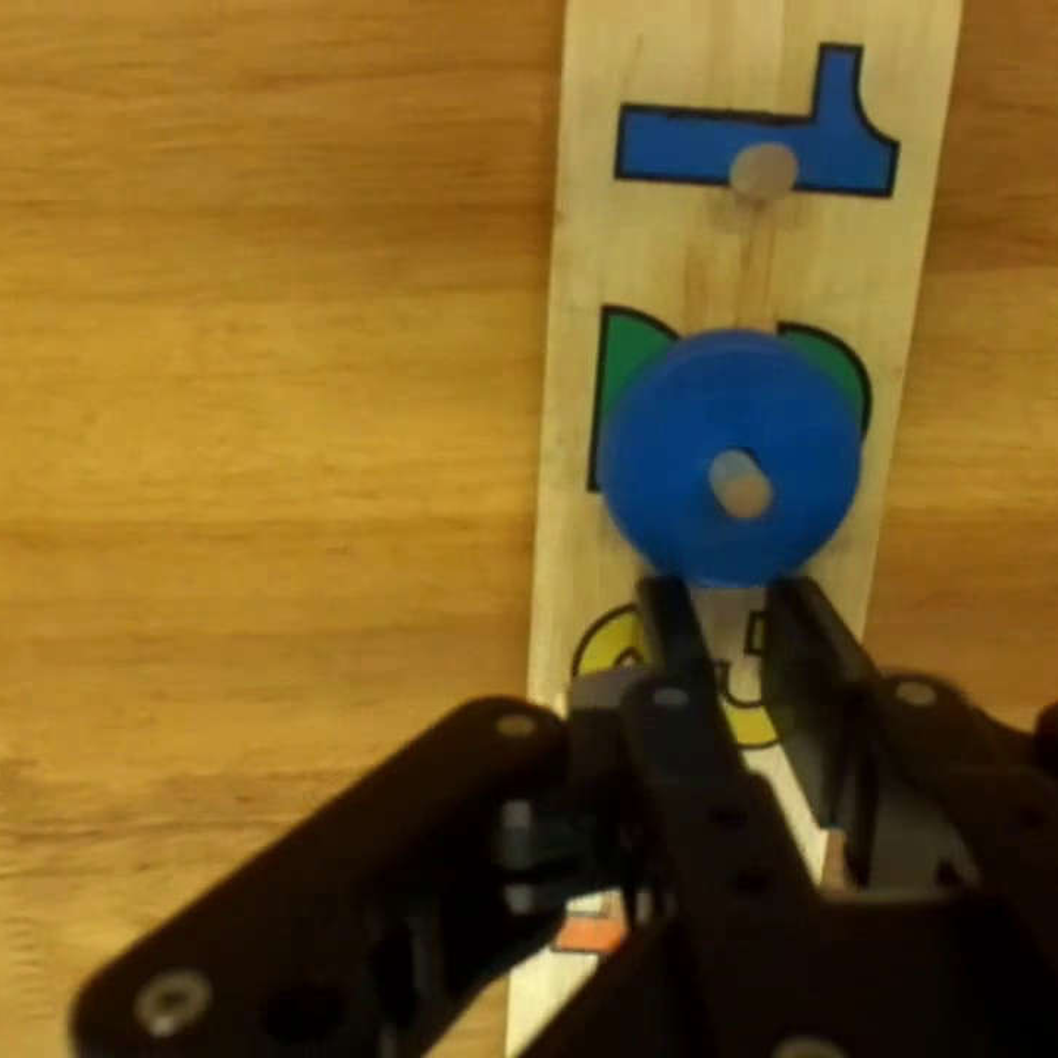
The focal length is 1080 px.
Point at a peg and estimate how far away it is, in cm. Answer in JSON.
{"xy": [741, 485], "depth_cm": 16.0}
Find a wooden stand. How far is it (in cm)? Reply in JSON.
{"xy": [857, 274], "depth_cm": 16.8}
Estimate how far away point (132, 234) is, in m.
0.167
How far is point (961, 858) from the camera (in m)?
0.100
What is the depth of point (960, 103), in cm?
16.2
